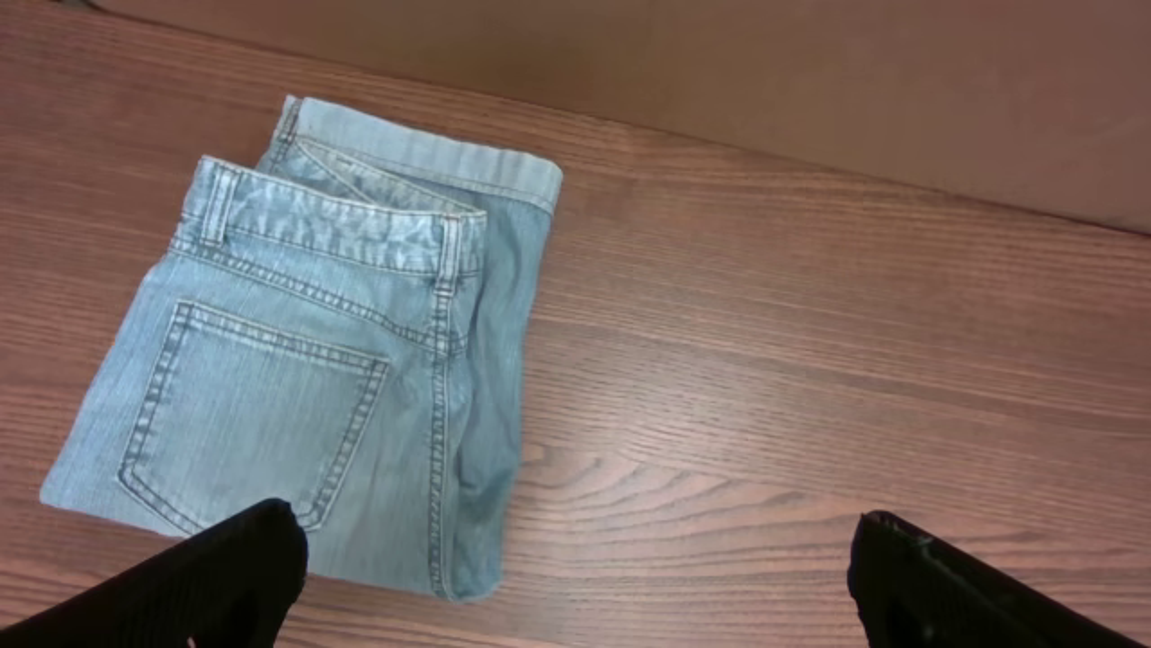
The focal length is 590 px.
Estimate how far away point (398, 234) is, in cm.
35.4
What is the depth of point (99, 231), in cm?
39.9
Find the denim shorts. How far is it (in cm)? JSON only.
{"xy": [326, 414], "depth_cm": 35.7}
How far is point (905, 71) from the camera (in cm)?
33.5
